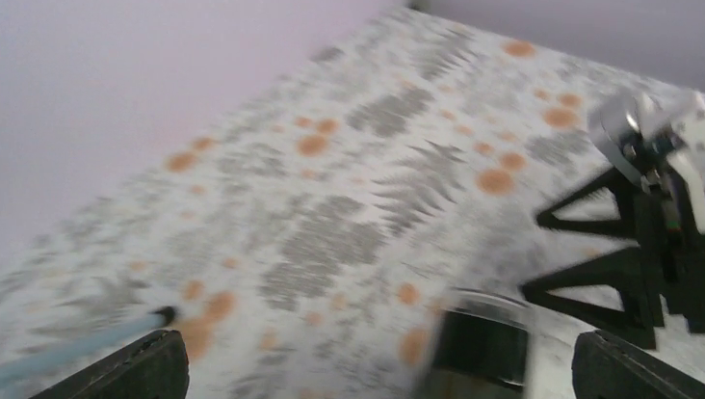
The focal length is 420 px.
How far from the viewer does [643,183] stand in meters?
0.224

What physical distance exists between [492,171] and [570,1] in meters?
0.346

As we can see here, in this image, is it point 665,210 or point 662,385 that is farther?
point 665,210

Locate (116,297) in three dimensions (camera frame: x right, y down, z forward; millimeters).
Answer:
(-247, 103, 445)

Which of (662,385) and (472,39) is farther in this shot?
(472,39)

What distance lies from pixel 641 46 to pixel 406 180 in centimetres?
42.2

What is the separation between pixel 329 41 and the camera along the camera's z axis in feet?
2.372

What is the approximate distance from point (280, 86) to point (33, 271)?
401mm

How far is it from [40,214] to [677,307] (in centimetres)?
62.2

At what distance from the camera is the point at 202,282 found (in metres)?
0.441

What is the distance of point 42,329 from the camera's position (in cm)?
43.2

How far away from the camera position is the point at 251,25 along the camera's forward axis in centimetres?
59.9

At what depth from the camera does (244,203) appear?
50.6 cm

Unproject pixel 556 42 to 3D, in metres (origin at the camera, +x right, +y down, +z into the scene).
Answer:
(0.338, -0.259, 0.673)

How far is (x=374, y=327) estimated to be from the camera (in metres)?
0.382

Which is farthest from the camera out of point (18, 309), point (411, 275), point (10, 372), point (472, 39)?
point (472, 39)

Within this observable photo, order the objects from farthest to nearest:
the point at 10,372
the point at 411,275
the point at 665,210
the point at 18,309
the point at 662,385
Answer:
the point at 18,309, the point at 411,275, the point at 10,372, the point at 665,210, the point at 662,385

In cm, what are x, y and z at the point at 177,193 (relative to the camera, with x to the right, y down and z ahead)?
(-22.0, -0.8, 53.6)

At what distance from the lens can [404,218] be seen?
459 millimetres

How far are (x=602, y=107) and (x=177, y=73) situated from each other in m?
0.502

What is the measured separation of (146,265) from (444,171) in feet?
1.161

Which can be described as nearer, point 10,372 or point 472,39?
point 10,372

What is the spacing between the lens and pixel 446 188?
1.569 feet
